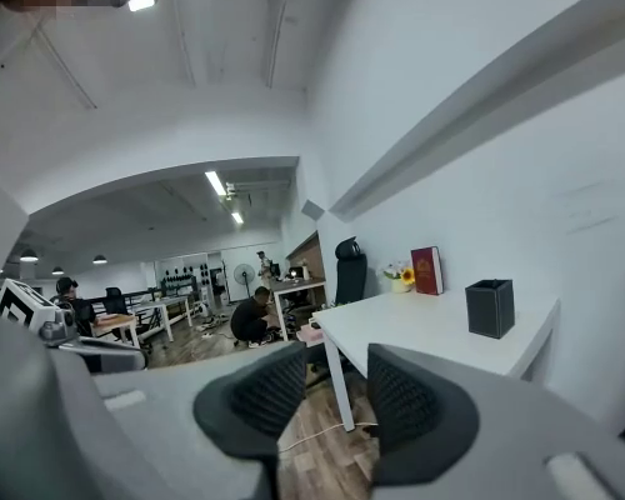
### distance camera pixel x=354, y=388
It's 1.21 m away.

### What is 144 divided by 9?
144 divided by 9 is 16.

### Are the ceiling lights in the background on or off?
On

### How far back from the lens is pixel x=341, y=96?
About 1.16 m from the camera.

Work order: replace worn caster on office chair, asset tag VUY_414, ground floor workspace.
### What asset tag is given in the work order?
VUY_414

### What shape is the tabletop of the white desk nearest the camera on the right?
Rectangular

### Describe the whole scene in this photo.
A wide-angle view shows a large white room set up as an office or workshop, with desks, chairs and a wood-look floor. A gripper's dark, textured fingers reach in at the bottom, near a white desk with a few items on it. Several people are farther back, including one crouching on the floor.

